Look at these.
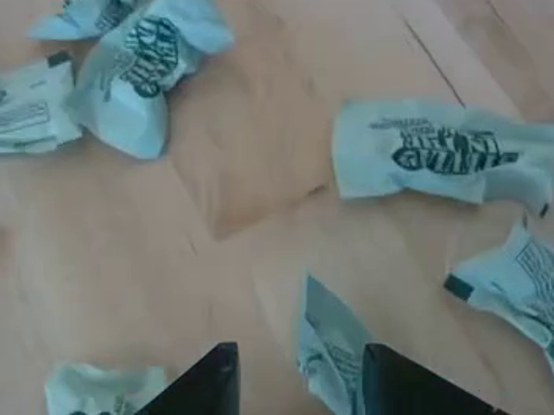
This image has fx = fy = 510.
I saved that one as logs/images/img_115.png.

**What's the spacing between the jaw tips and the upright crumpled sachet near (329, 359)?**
1.2 cm

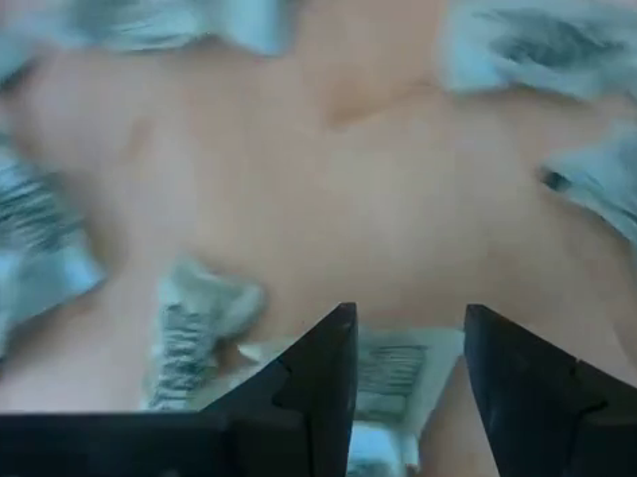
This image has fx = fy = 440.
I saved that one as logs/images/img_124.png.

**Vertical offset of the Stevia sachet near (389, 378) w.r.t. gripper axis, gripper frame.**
down 1.5 cm

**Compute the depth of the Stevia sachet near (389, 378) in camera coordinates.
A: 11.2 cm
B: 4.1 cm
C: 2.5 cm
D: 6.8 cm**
A

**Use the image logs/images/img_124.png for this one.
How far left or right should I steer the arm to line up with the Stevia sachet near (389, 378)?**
left 0.6 cm

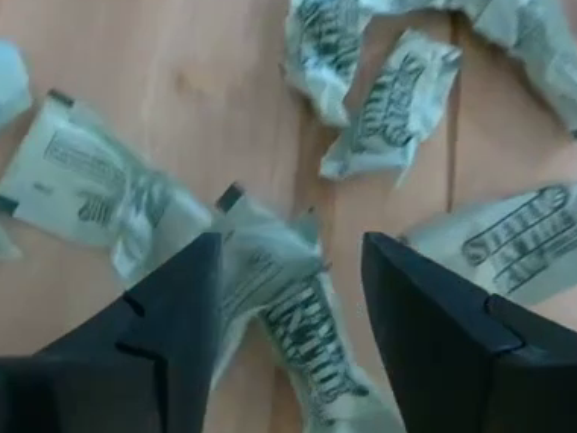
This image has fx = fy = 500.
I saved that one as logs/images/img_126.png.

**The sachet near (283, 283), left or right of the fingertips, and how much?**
left 0.4 cm

